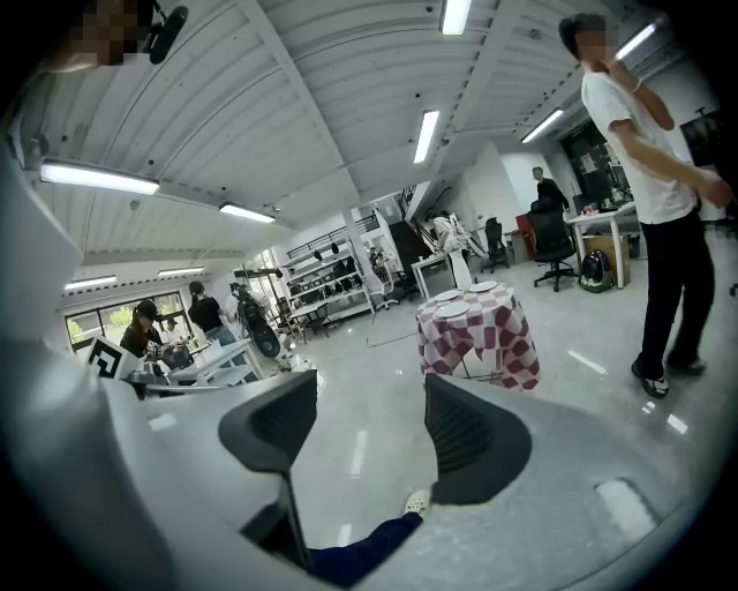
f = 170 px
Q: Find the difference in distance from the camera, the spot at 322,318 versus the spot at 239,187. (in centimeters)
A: 155 cm.
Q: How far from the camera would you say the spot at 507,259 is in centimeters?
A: 329 cm.
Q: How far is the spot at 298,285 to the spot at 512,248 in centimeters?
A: 504 cm.
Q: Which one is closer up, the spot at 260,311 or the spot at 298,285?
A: The spot at 260,311.
